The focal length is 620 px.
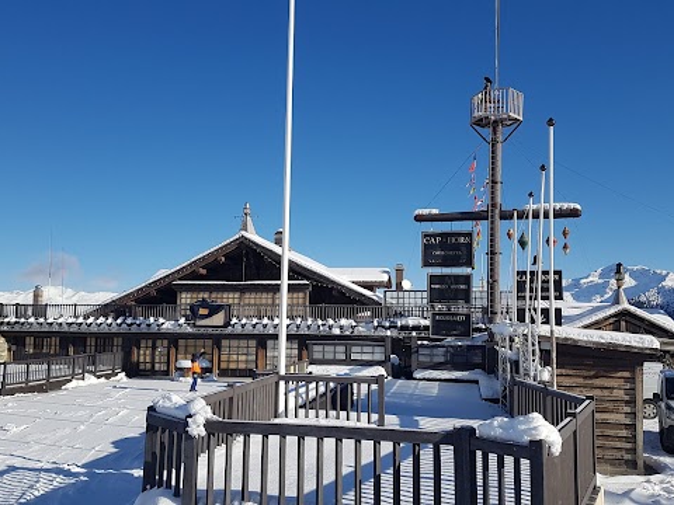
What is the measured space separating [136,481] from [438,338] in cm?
1934

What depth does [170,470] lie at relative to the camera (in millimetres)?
6184

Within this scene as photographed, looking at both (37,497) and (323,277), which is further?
(323,277)

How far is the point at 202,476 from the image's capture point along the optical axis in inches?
281

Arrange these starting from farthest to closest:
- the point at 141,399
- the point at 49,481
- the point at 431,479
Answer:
1. the point at 141,399
2. the point at 49,481
3. the point at 431,479

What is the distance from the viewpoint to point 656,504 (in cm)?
1193

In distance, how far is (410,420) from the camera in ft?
43.5

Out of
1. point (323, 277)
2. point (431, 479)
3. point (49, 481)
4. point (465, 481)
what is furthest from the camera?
point (323, 277)

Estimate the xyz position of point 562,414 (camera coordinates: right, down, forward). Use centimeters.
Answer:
(287, 207, 806)

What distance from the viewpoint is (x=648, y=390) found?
2934 cm

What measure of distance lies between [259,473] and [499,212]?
1769 cm

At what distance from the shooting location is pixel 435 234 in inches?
843

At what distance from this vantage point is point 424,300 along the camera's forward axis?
1177 inches

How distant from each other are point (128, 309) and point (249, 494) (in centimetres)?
2705

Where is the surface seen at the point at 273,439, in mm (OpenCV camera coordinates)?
(-1001, 2932, 9675)

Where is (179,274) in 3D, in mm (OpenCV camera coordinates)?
(-8065, 1118, 31368)

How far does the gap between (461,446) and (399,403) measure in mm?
11556

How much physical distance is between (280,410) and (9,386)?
14353 mm

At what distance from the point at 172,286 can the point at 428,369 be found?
570 inches

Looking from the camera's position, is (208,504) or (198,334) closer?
(208,504)

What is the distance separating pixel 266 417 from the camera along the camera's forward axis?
10.3 m

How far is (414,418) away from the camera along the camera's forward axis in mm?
13519

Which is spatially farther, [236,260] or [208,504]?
[236,260]
